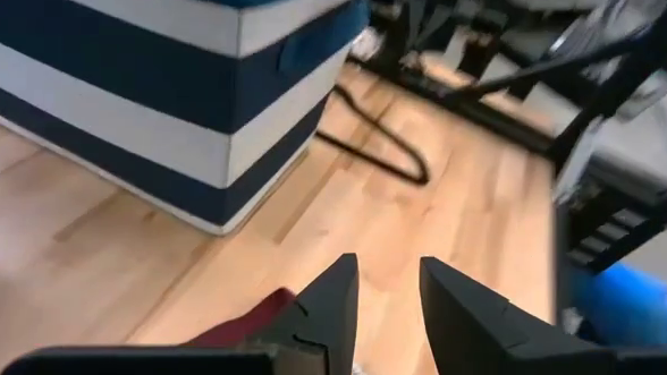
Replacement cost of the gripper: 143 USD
(1) Vertically, in the tool's frame, how far is it from the tool tip's line to the point at column 245, row 322, in centimetres? No need to be exact. Write numbers in words.
Solution: down fifteen centimetres
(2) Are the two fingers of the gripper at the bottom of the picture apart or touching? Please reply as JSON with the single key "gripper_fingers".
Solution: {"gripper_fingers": "apart"}
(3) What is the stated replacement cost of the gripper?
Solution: The stated replacement cost of the gripper is 143 USD.
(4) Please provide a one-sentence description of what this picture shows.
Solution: The picture shows a light wooden surface with a navy and white striped container, a dark red item partly hidden by a dark two-fingered gripper, and a blurred background of dark bars and other objects.
(5) gripper to the point at column 245, row 322: go left or go right?
Solution: left
